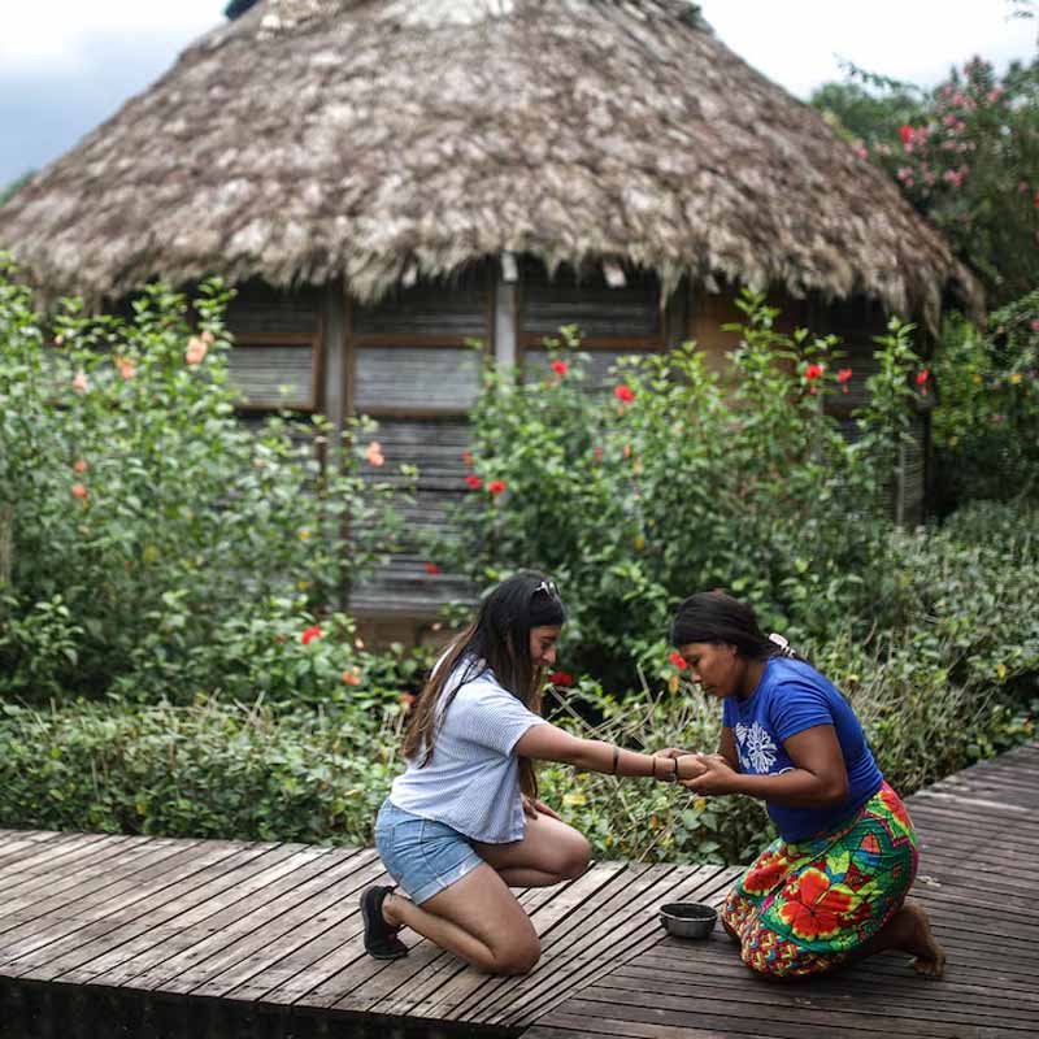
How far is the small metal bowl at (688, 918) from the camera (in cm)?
376.3
